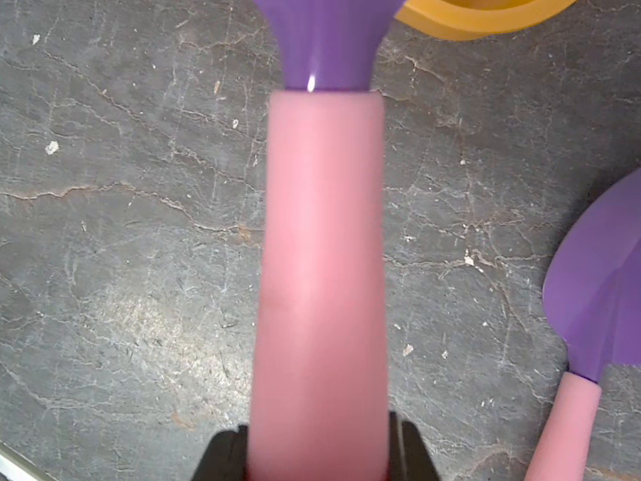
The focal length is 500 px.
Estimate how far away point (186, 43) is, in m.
0.282
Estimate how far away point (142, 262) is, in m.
0.283
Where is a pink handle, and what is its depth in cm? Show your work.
Position in the image: (321, 254)
Endpoints: (253, 369), (387, 370)
Apparent size = sqrt((387 - 253)^2 + (370 - 369)^2) = 134 px
True size: about 2.1 cm
Distance = focal length * true size / apparent size = 500 * 2.1 / 134 = 7.8 cm
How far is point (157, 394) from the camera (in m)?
0.281
